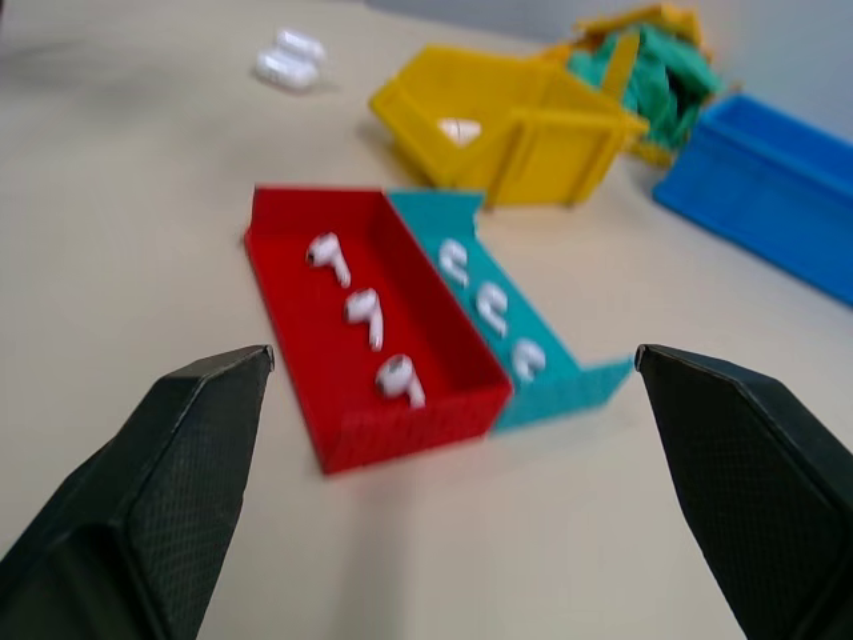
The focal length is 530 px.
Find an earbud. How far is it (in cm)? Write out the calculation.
Pixel: (395, 379)
Edges: (381, 391), (417, 377)
Span in pixels = √((417 - 381)² + (391 - 377)²) = 39 px
Physical span ≈ 1.7 cm
Depth = focal length · physical span / span in pixels = 530 · 1.7 / 39 = 23.1 cm
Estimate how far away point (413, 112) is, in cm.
39.1
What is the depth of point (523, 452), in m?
0.235
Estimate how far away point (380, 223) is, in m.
0.306
